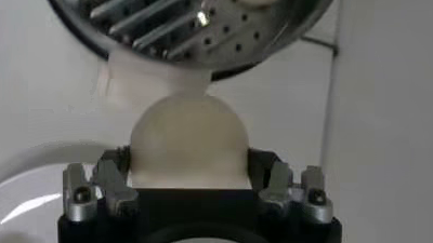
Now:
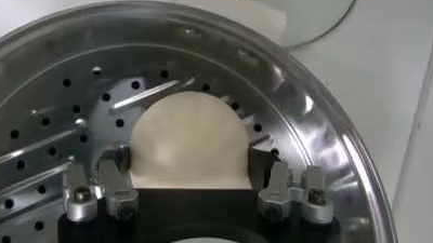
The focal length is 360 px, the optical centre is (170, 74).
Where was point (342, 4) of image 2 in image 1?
out of view
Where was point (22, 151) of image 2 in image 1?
out of view
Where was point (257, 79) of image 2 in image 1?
out of view
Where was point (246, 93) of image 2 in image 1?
out of view
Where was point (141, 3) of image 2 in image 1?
out of view
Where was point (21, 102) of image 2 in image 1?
out of view
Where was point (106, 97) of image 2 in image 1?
out of view
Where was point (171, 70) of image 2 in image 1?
out of view
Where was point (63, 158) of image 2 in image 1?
out of view
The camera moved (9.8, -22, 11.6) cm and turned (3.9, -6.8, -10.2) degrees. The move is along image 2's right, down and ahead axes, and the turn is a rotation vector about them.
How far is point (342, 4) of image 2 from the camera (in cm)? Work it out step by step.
Same point in image 1: out of view, so can't triangulate
Estimated depth ≈ 47.4 cm
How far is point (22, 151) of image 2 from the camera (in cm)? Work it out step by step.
Same point in image 1: out of view, so can't triangulate
Estimated depth ≈ 26.3 cm
